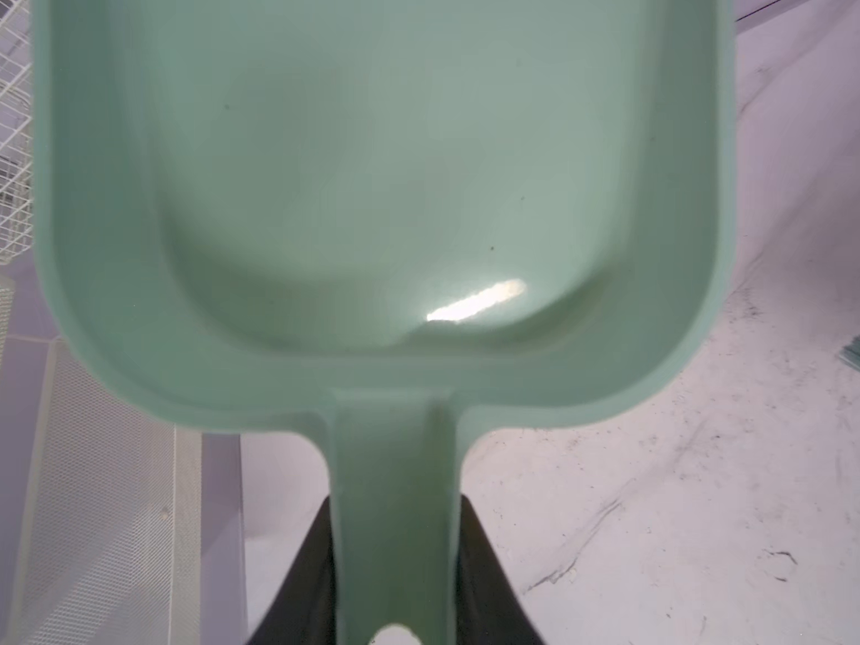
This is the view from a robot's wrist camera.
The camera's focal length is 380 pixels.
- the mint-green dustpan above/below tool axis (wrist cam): Up: 0.069 m.
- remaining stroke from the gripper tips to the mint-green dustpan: 0.036 m.
